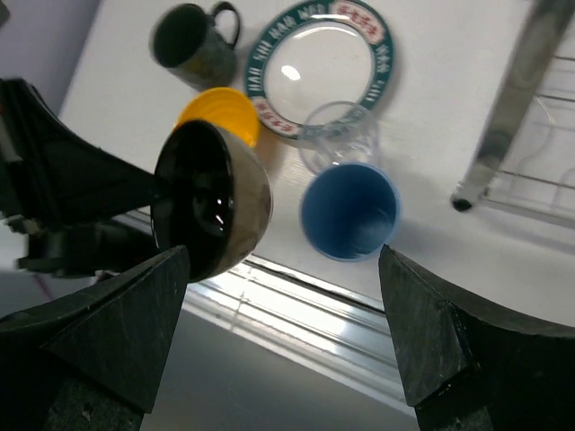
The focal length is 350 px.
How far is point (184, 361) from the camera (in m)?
0.470
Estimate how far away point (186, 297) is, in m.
0.486
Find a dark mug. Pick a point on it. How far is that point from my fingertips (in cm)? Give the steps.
Where the fingertips would meet: pixel (281, 257), depth ≈ 14.9 cm
Dark mug: pixel (186, 45), depth ≈ 50.0 cm
Ahead = object depth - fingertip depth = 50.0 - 14.9 = 35.1 cm
Right of the fingertips ≈ -14.9 cm
Down from the fingertips ≈ -25.8 cm
Distance = sqrt(ahead^2 + right^2 + down^2) = sqrt(35.1^2 + (-14.9)^2 + (-25.8)^2) = 46.0 cm
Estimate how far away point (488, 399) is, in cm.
6.7
